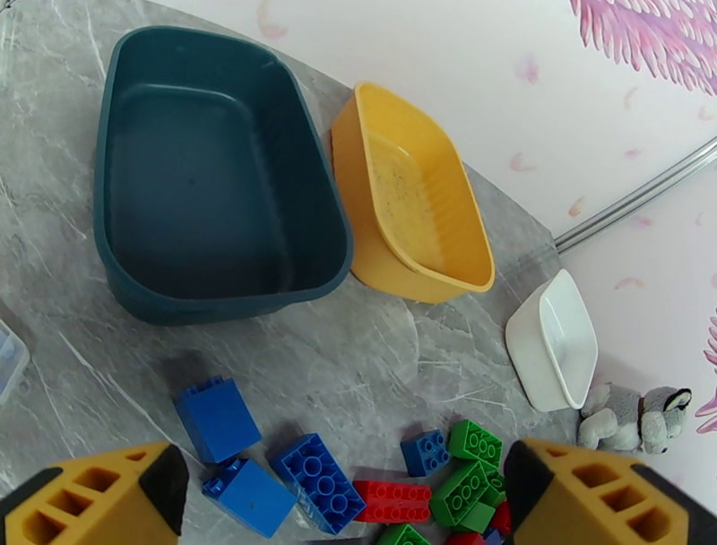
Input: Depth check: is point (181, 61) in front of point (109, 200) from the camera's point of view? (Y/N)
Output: N
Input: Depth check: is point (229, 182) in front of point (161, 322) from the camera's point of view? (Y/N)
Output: N
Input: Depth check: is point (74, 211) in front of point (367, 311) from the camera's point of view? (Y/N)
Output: Y
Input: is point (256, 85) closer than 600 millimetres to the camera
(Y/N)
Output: Y
